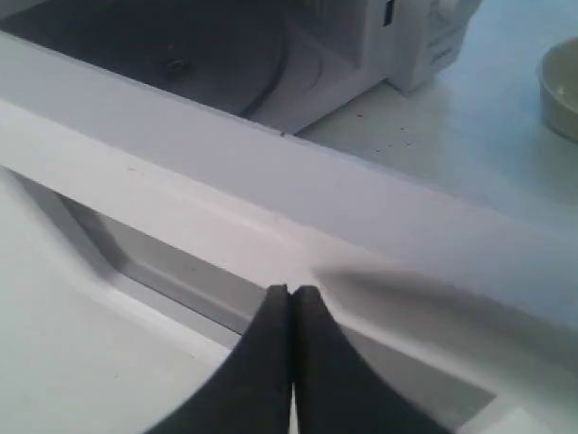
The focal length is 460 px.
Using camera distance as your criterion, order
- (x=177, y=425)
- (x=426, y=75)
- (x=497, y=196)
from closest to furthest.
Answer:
1. (x=177, y=425)
2. (x=497, y=196)
3. (x=426, y=75)

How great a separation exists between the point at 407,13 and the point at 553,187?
19.9 centimetres

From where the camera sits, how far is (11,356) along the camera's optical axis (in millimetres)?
361

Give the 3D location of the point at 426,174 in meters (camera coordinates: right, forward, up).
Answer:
(0.128, 0.433, 0.040)

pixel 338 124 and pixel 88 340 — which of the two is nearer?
pixel 88 340

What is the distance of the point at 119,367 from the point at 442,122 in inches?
14.59

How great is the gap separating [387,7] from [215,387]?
14.48 inches

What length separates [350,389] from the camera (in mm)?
74

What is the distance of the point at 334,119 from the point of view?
0.48 m

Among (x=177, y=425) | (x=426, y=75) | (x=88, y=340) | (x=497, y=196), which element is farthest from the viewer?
(x=426, y=75)

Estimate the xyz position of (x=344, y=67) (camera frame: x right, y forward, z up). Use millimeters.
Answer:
(48, 400, 130)

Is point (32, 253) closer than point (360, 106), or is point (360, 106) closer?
point (32, 253)

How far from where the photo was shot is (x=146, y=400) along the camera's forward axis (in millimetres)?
336

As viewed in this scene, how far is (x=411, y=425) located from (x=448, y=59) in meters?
0.48

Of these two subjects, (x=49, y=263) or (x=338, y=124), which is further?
(x=338, y=124)

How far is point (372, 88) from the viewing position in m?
0.51

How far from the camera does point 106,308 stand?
37.9cm

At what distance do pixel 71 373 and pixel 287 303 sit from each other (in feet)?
1.01

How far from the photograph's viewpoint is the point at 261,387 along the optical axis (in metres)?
0.07

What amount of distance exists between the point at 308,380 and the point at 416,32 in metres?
0.39

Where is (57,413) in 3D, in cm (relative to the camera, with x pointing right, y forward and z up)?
(-16.2, 33.5, -13.8)

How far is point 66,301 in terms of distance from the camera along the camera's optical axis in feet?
1.26

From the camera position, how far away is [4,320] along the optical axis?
378 millimetres
